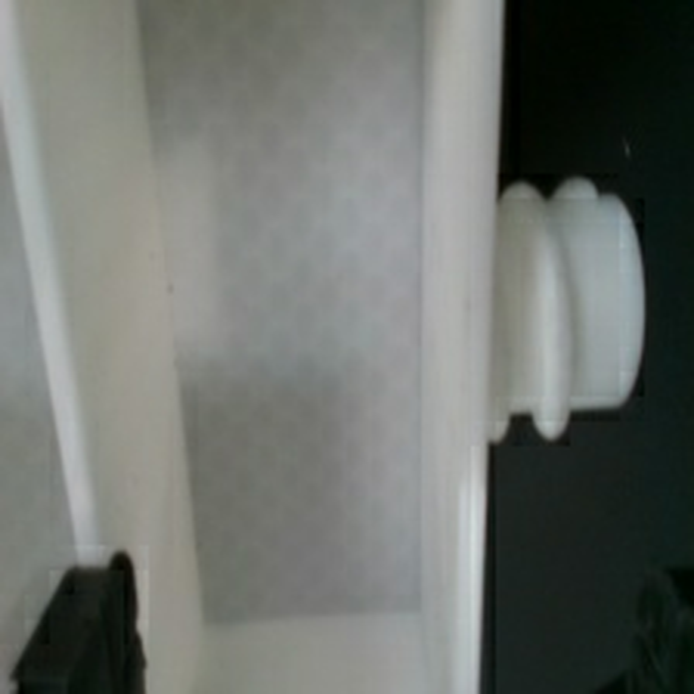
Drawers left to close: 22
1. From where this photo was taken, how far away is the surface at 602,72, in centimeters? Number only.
10.6
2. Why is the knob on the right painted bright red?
The knob isn't red; it's white.
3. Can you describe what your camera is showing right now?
I see a white, open compartment that looks like a drawer, with a pale grey patterned bottom and nothing in it. A round white knob sticks out from its right side against a very dark background. Dark shapes, possibly parts of my gripper, show at the lower corners of the view.
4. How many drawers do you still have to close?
I still have 22 drawers to close.
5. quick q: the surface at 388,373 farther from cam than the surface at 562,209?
yes
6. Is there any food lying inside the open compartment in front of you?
No, it looks empty.
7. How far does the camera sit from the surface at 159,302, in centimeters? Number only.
11.2
